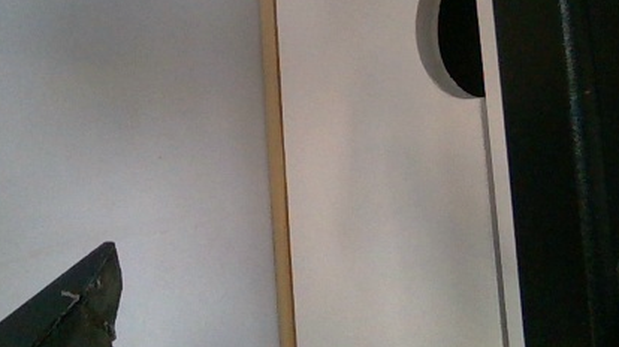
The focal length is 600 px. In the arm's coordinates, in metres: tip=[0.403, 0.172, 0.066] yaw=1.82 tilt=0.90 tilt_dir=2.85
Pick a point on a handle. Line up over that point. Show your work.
Handle: pixel (607, 63)
Spot straight below the gripper: (126, 256)
Error right in the picture ≈ 0.020 m
Error up in the picture ≈ 0.030 m
Picture right, in the arm's axes = (cos(yaw), sin(yaw)) = (cos(1.82), sin(1.82)) = (-0.247, 0.969)
Picture up, in the arm's axes = (-sin(yaw), cos(yaw)) = (-0.969, -0.247)
Move = error right * picture right + error up * picture up = 0.020 * (-0.247, 0.969) + 0.030 * (-0.969, -0.247) = (-0.034, 0.012) m
Goal = tip + move = (0.403, 0.172) + (-0.034, 0.012) = (0.369, 0.184) m
Length of the move = sqrt((-0.034)^2 + 0.012^2) = 0.036 m
Lined up before moving (within 0.02 m)? 0.036 >= 0.02, so no
